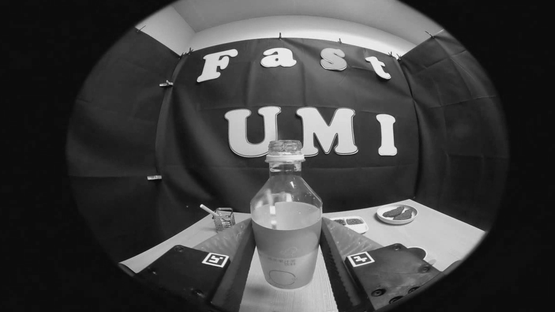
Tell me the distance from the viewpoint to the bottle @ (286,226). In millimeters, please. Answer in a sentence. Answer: From the viewpoint of this photo, the bottle @ (286,226) is 100 mm away.
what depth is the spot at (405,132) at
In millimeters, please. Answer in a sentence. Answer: The camera sees the spot at (405,132) at a depth of 822 mm.
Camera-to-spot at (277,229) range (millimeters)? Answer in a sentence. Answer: The depth of the spot at (277,229) is 101 mm.
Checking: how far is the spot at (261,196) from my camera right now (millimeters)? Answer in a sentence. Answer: The spot at (261,196) has a depth from the camera of 118 mm.
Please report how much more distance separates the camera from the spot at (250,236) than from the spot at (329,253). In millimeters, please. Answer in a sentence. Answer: From the viewpoint, the spot at (250,236) is farther than the spot at (329,253) by approximately 31 mm.
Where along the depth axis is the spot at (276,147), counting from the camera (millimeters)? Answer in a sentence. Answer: Measured from the camera, the spot at (276,147) is 120 mm away.
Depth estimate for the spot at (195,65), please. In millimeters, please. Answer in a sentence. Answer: From the viewpoint of this photo, the spot at (195,65) is 852 mm away.
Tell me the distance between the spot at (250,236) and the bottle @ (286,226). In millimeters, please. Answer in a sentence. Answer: The 3D distance between the spot at (250,236) and the bottle @ (286,226) comes to 36 mm.
